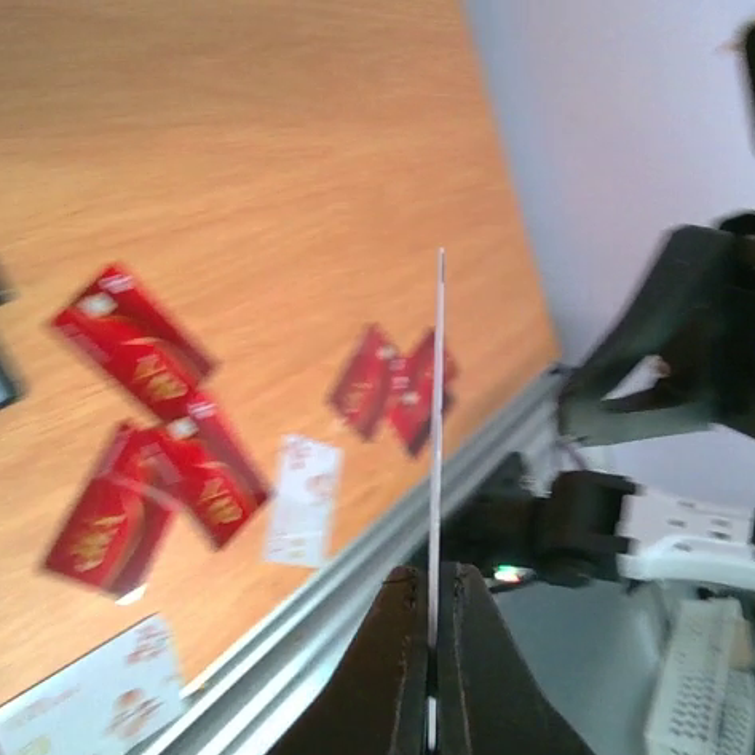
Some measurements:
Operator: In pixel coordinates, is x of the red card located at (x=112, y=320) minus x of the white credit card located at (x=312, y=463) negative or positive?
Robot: negative
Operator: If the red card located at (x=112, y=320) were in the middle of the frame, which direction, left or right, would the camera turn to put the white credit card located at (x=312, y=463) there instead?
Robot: right
